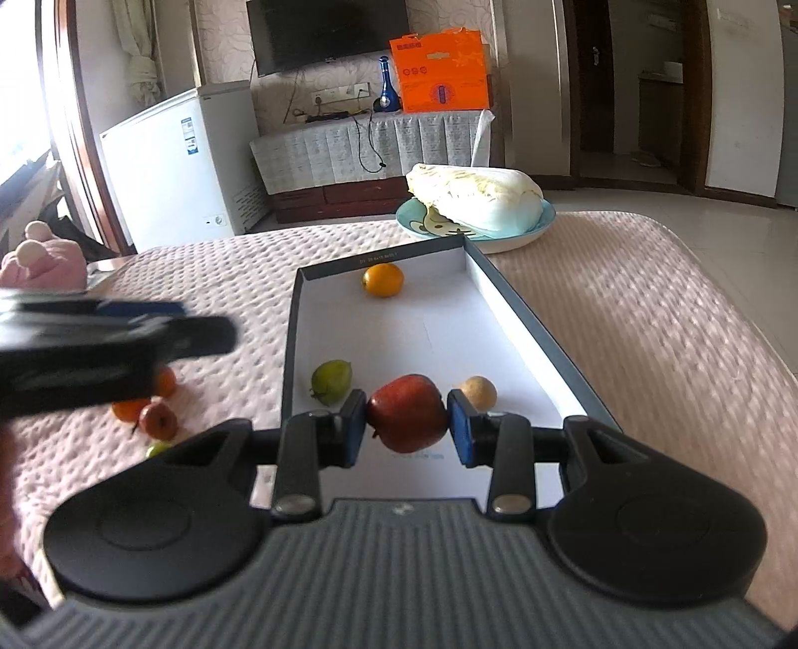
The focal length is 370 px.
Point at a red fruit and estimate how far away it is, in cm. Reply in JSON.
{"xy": [405, 411], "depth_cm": 12.9}
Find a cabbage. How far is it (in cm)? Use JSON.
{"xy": [497, 201], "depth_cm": 38.9}
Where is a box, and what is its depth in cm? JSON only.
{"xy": [442, 71], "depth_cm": 138.5}
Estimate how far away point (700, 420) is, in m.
0.19
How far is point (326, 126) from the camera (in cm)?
160.8
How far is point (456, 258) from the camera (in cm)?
37.5
